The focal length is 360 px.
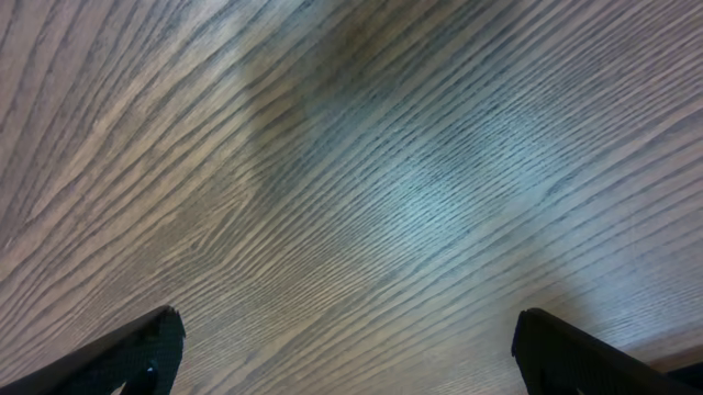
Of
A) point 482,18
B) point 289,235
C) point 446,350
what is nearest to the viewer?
point 482,18

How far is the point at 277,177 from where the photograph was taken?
17.5cm

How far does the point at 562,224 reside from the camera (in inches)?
7.18

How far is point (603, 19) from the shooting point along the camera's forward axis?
129mm

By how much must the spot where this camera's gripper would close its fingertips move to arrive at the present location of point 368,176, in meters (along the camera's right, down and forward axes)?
(0.010, -0.044, 0.077)

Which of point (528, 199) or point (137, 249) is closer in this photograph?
point (528, 199)

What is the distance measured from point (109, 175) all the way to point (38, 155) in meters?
0.033

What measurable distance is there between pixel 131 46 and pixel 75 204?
0.100 metres

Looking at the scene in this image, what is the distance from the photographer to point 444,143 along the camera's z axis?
160mm

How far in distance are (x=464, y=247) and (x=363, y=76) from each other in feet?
0.353

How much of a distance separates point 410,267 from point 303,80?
118 millimetres

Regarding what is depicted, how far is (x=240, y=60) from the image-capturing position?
0.144m

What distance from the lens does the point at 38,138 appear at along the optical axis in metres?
0.168

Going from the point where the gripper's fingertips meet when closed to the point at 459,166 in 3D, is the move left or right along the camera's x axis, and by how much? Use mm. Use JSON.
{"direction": "right", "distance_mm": 52}

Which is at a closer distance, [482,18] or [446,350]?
[482,18]

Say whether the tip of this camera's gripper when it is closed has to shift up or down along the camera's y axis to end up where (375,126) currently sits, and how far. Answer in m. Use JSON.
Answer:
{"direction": "up", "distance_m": 0.065}

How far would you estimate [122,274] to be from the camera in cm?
22.0

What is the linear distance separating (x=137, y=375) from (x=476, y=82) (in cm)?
14.6

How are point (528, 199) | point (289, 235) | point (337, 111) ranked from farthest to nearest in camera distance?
1. point (289, 235)
2. point (528, 199)
3. point (337, 111)

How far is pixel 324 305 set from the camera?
227mm

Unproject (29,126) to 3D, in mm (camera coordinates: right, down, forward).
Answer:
(-150, -32, 165)

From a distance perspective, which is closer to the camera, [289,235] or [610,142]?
[610,142]

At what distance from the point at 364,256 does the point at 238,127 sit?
0.096m

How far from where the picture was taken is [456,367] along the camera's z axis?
260 millimetres

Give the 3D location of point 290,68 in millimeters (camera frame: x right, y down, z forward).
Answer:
(-23, -52, 145)

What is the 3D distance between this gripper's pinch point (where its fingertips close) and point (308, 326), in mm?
157

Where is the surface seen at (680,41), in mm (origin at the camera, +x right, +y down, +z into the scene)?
(124, -58, 132)
